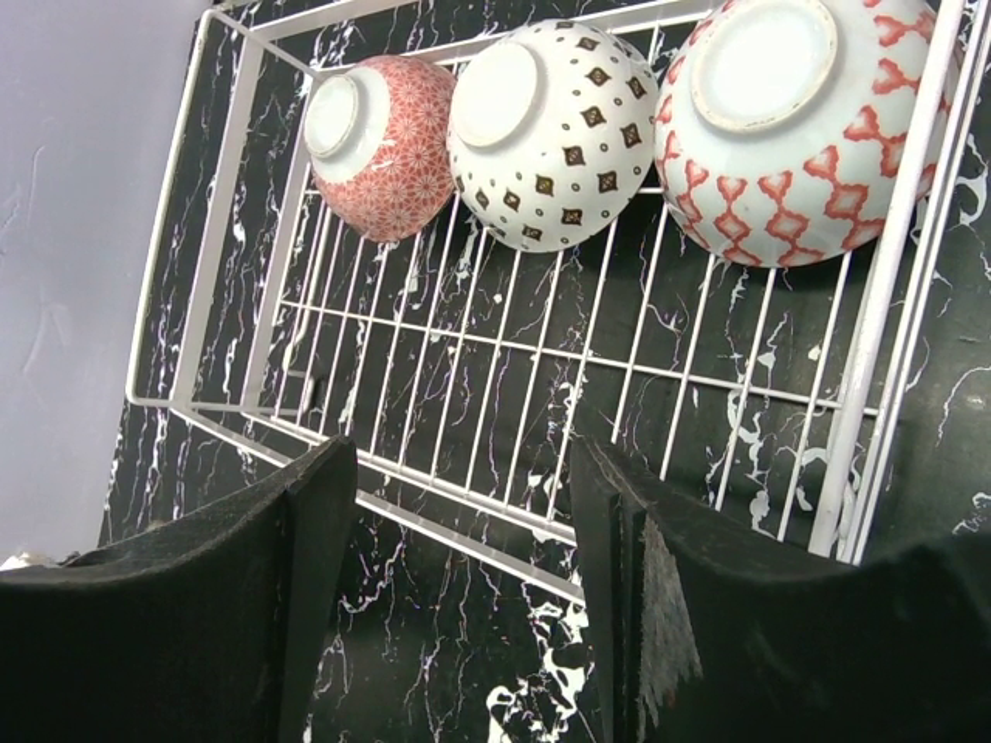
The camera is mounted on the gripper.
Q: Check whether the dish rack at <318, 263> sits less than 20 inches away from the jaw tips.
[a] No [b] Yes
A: b
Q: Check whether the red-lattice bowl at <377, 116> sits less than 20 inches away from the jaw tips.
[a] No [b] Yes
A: b
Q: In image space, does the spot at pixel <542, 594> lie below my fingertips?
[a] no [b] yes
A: b
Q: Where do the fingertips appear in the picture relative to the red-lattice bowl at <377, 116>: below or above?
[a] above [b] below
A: b
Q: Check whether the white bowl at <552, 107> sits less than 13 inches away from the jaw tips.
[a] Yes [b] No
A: a
